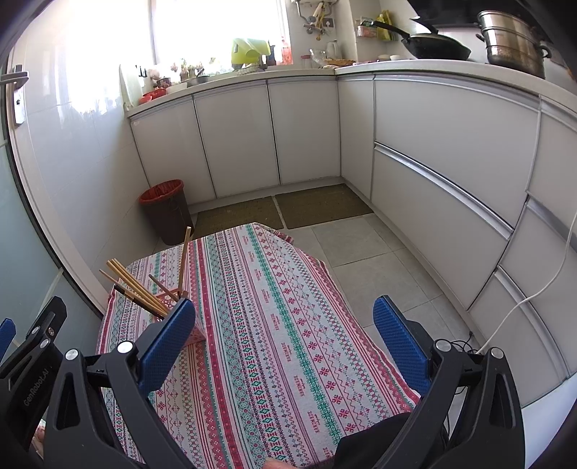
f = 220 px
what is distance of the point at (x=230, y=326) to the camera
~42.8 cm
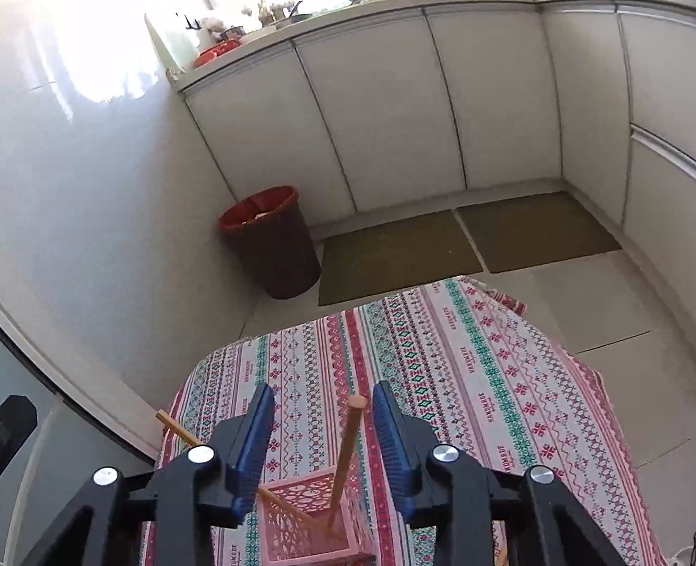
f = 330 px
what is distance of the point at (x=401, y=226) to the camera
~117.3 cm
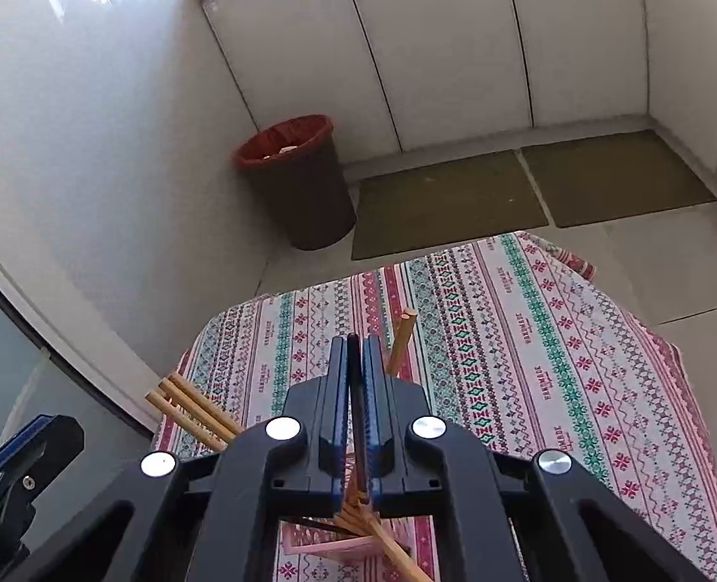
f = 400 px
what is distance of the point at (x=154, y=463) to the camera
~6.7 cm
